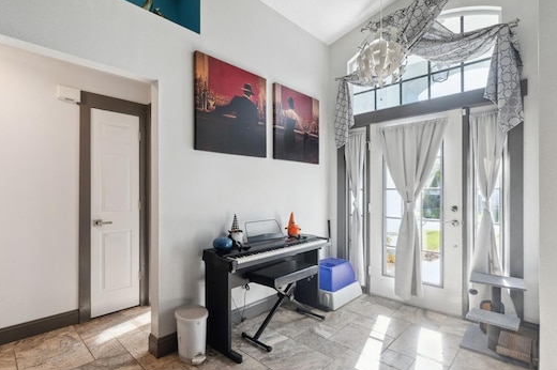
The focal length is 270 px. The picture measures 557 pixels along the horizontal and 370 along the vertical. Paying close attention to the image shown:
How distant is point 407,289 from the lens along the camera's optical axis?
3.19m

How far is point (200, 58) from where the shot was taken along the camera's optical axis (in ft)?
8.06

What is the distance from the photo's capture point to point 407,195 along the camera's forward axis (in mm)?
3259

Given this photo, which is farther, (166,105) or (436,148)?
(436,148)

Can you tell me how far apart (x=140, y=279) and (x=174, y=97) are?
84.6 inches

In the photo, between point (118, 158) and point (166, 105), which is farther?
point (118, 158)

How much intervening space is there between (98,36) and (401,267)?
367cm

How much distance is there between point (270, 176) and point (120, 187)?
169 centimetres

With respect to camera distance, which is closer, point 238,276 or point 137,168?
point 238,276

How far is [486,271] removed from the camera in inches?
110

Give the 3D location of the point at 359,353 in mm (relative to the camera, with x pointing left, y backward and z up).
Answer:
(-672, -2284, -1422)

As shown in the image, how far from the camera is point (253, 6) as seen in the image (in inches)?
118

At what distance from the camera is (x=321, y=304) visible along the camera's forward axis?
3.13m

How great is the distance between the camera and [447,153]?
122 inches

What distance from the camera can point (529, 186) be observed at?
8.44ft

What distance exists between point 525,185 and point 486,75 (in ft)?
3.86

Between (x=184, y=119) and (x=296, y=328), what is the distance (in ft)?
7.46

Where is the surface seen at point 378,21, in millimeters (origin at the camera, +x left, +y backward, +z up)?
(-1205, -3417, 1982)

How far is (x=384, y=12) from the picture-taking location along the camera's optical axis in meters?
3.57

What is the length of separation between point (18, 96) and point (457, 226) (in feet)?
14.6

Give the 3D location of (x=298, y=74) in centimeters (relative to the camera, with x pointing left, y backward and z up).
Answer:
(-24, -359, 144)
